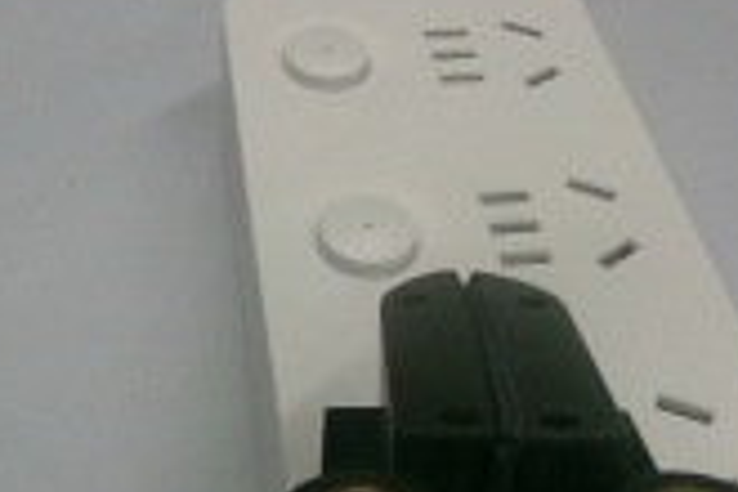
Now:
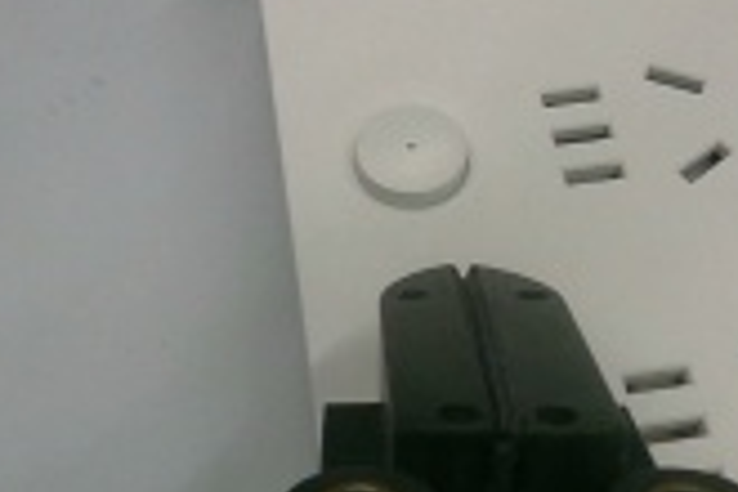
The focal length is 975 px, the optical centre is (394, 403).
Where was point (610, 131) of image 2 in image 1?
[538, 226]
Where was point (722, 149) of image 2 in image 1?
[632, 245]
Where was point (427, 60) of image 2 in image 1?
[380, 162]
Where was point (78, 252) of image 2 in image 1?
[44, 323]
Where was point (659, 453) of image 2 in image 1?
hidden
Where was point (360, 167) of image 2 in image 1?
[323, 241]
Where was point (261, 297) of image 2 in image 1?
[217, 369]
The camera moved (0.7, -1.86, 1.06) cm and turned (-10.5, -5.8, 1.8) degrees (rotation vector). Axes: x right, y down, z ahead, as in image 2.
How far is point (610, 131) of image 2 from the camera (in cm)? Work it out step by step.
In image 1: (538, 226)
Lens distortion: small
With the camera's turn undone = (538, 226) rotated by (10.5, 5.8, -1.8) degrees = (643, 20)
Shift in y = 20 − 131 = -111 px
Pixels from centre = 20 − 403 = -383 px
Depth = (focal length × move down − pixels from centre × move ahead) ÷ shift = (975 × (-1.86) − (-383) × 1.06) ÷ (-111) = (-1813.5 − (-405.98)) ÷ (-111) = -1407.52 ÷ (-111) = 12.7 cm
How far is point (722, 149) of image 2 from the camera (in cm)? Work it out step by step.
In image 1: (632, 245)
Lens distortion: small
With the camera's turn undone = (632, 245) rotated by (10.5, 5.8, -1.8) degrees = (746, 36)
Shift in y = 36 − 149 = -113 px
Pixels from centre = 36 − 403 = -367 px
Depth = (focal length × move down − pixels from centre × move ahead) ÷ shift = (975 × (-1.86) − (-367) × 1.06) ÷ (-113) = (-1813.5 − (-389.02)) ÷ (-113) = -1424.48 ÷ (-113) = 12.6 cm
